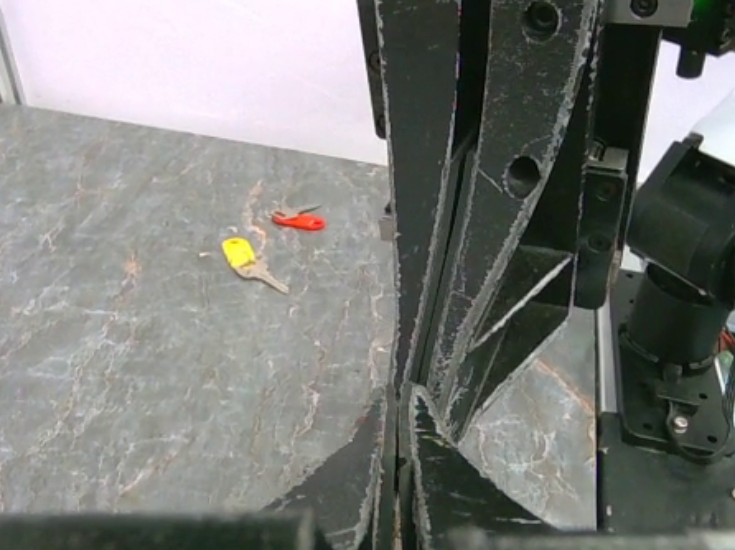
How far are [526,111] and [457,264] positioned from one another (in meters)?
0.038

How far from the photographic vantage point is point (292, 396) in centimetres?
41.5

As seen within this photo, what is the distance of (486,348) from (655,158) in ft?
2.015

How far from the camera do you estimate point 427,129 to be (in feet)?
0.508

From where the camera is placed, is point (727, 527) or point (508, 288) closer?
point (508, 288)

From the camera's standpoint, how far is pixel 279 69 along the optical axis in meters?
0.736

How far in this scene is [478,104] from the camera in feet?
0.511

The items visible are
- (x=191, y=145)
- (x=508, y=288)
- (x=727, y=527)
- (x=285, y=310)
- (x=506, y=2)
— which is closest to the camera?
(x=506, y=2)

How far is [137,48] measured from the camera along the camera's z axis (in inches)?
30.45

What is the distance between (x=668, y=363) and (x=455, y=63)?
355 millimetres

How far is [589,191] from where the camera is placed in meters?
0.174

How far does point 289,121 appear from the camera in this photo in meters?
0.763

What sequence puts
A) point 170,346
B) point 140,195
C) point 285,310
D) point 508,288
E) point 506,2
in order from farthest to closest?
point 140,195 → point 285,310 → point 170,346 → point 508,288 → point 506,2

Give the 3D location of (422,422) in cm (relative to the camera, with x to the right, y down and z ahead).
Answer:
(1.1, 2.8, 12.1)

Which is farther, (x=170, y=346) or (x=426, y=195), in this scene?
(x=170, y=346)

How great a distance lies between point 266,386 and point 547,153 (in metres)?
0.313

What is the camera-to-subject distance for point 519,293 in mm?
173

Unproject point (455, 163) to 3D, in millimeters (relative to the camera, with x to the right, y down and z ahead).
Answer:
(21, -26, 155)

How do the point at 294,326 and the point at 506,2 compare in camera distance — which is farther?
the point at 294,326

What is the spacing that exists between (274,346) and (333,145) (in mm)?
368

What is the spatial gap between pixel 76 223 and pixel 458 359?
0.512m

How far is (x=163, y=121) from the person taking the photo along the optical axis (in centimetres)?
81.1

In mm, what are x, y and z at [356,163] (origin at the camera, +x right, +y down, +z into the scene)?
(-11, -121, 720)
